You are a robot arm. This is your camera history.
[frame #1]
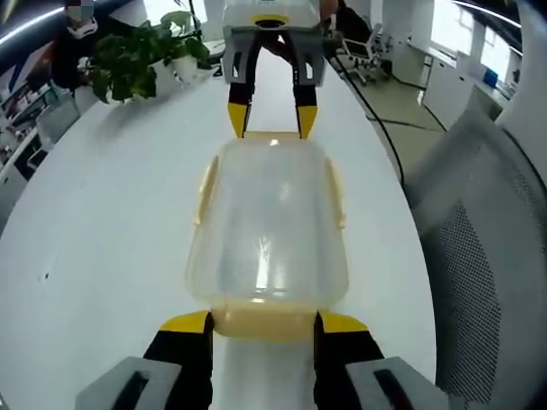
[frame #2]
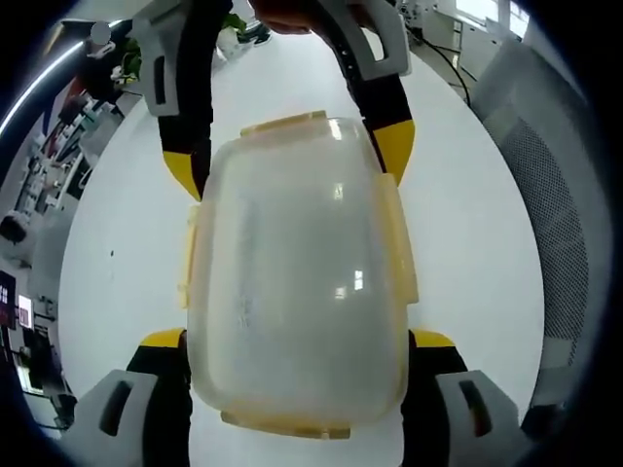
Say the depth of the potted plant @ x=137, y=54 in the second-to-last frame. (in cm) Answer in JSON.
{"answer_cm": 36.8}

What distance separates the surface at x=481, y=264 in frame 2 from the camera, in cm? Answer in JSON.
{"answer_cm": 12.9}

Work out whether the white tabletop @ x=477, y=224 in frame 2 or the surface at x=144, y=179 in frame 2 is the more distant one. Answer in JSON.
{"answer": "surface at x=144, y=179 in frame 2"}

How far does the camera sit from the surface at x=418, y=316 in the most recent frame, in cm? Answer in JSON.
{"answer_cm": 13.0}

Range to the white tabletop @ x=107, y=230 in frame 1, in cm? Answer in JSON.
{"answer_cm": 26.0}

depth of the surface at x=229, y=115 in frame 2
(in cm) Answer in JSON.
{"answer_cm": 27.3}

